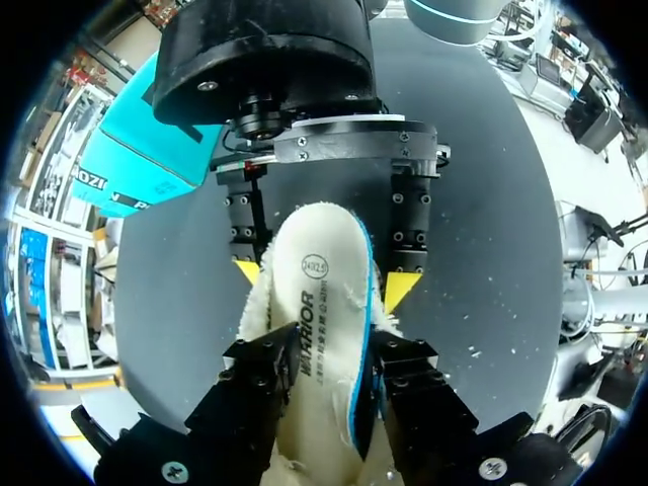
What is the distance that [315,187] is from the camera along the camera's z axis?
0.568ft

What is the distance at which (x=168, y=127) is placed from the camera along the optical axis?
150 millimetres

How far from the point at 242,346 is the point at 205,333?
13.2 cm

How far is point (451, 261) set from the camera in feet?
0.456

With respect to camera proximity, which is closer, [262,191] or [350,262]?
[350,262]

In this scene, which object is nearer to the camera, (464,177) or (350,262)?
(350,262)

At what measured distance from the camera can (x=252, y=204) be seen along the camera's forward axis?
0.393ft

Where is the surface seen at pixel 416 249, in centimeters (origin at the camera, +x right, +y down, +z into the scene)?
(4.5, 0.0, 10.6)

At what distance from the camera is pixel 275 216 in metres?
0.176

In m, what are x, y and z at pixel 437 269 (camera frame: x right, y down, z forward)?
(0.077, 0.015, 0.140)

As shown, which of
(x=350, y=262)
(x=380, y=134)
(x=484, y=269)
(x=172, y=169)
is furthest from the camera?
(x=172, y=169)

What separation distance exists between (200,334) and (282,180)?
172 millimetres

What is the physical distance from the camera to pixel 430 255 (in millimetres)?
143

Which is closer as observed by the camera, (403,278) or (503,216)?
(403,278)

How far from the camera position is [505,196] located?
5.34 inches

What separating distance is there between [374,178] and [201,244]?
0.177 meters

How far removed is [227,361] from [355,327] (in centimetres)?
6.3

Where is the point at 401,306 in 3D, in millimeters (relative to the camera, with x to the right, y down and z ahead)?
(50, 40, 141)

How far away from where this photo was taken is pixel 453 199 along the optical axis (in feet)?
0.481

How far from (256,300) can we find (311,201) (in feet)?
0.300

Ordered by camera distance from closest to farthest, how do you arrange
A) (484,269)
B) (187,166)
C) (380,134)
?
(380,134), (484,269), (187,166)

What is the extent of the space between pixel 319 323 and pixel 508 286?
148mm

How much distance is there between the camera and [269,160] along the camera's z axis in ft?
0.349
